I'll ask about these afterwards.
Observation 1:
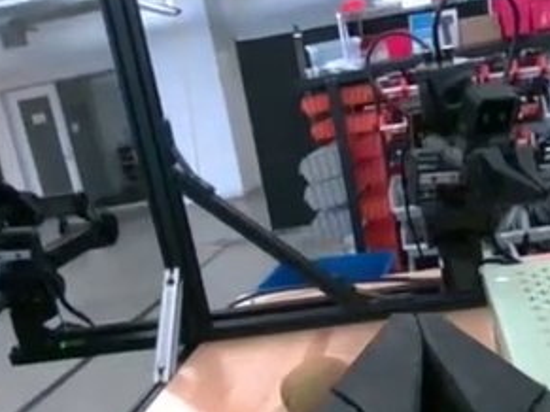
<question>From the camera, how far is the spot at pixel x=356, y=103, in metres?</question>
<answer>2.66 m</answer>
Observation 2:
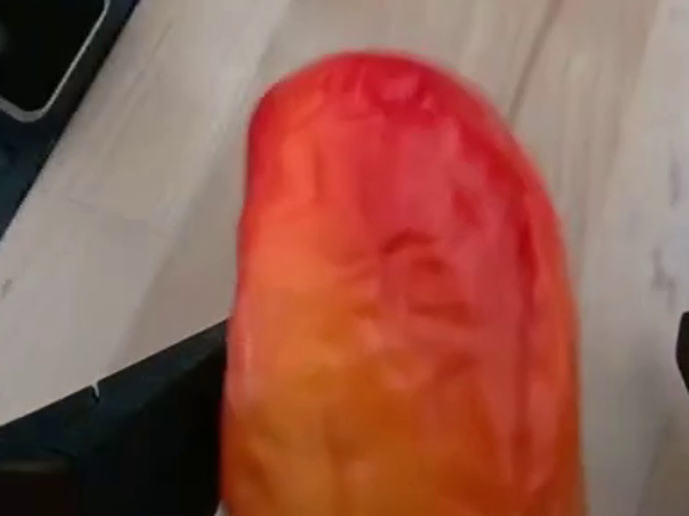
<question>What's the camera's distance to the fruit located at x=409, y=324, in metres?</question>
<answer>0.08 m</answer>
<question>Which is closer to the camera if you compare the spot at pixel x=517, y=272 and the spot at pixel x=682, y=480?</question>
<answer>the spot at pixel x=517, y=272</answer>
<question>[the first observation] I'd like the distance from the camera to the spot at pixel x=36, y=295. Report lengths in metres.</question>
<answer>0.88 m</answer>
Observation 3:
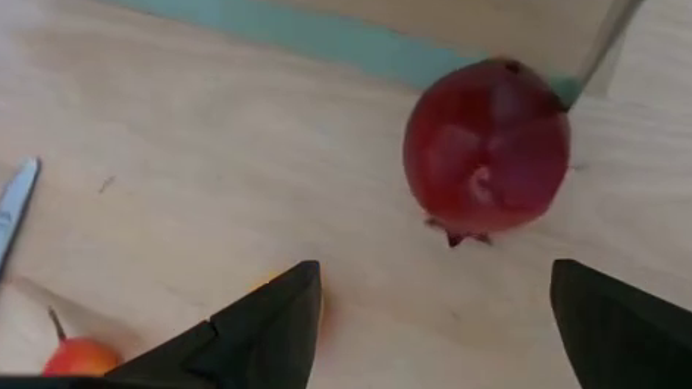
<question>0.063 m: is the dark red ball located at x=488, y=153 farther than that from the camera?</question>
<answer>yes</answer>
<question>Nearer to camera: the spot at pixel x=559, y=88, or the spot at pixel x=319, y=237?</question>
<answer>the spot at pixel x=559, y=88</answer>
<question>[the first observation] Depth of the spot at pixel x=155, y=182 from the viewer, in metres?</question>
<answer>0.79 m</answer>
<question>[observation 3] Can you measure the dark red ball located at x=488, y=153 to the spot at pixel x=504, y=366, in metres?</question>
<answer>0.08 m</answer>
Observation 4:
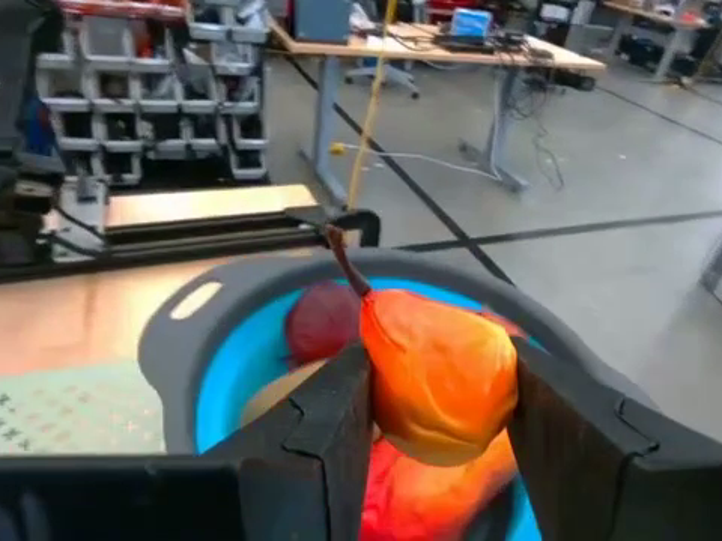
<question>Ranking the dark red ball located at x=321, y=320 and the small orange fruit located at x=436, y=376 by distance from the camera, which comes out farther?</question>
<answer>the dark red ball</answer>
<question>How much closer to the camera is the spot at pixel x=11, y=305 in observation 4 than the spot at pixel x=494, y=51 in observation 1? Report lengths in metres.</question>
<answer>1.69 m</answer>
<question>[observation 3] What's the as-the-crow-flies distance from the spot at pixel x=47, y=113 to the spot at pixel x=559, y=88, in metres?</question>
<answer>0.22 m</answer>
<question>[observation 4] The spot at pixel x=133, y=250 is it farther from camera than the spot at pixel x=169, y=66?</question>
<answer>no</answer>
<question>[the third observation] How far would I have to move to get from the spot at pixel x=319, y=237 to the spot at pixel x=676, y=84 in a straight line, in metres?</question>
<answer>0.13 m</answer>
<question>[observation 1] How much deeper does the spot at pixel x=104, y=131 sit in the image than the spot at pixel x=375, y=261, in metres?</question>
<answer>2.79 m</answer>
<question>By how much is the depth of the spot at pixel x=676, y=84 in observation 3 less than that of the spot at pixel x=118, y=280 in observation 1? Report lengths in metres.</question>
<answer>3.86 m</answer>
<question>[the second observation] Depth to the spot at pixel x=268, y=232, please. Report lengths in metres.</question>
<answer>0.09 m</answer>
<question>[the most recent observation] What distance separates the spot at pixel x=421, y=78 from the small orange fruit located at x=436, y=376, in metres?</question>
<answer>4.71 m</answer>
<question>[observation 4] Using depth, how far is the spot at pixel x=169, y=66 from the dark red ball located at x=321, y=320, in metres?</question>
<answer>1.98 m</answer>
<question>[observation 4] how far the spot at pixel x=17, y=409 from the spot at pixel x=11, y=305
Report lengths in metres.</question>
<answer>0.33 m</answer>
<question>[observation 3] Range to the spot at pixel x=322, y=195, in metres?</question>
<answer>0.18 m</answer>
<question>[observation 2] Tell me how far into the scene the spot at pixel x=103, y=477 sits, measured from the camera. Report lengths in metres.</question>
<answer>0.07 m</answer>
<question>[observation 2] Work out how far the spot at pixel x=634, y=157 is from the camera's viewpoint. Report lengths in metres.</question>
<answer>0.13 m</answer>
